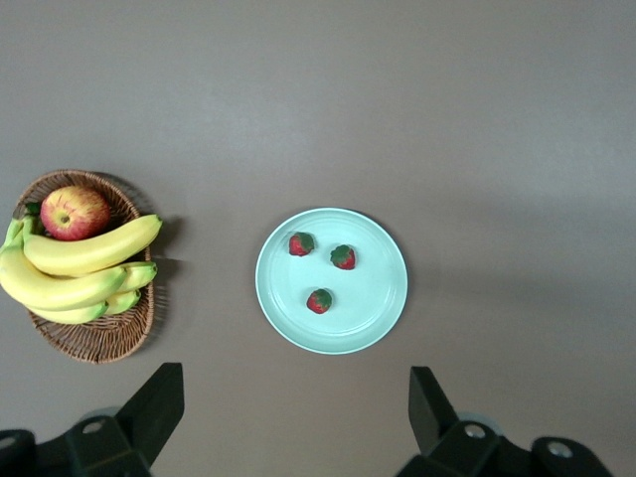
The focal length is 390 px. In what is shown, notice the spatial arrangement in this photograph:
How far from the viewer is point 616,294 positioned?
0.49 metres

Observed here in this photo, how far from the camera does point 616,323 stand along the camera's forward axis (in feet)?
1.62

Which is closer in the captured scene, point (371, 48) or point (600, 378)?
point (371, 48)

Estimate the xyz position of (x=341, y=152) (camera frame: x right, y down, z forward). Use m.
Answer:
(0.026, -0.115, 0.493)

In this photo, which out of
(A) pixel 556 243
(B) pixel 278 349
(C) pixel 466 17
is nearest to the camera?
(C) pixel 466 17

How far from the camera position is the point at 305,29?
46.8cm

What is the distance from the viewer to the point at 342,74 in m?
0.47

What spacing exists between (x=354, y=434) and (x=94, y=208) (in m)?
0.48

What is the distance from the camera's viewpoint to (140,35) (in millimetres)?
494

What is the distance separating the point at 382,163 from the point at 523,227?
19.5cm

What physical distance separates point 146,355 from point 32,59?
1.457ft

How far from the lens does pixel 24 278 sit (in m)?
0.47

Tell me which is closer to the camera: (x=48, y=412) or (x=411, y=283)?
(x=411, y=283)

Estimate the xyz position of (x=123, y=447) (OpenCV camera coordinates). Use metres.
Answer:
(-0.047, 0.049, 0.091)

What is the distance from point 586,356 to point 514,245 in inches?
7.14

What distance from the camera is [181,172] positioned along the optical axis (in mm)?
523

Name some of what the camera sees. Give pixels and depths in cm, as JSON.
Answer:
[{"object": "plate", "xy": [373, 303], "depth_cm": 52.2}, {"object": "brown wicker basket", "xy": [104, 343], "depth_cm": 57.4}, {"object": "strawberries", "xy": [301, 244], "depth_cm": 48.8}, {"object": "red-yellow apple", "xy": [73, 212], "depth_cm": 47.5}]

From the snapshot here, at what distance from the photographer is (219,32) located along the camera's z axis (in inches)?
18.94
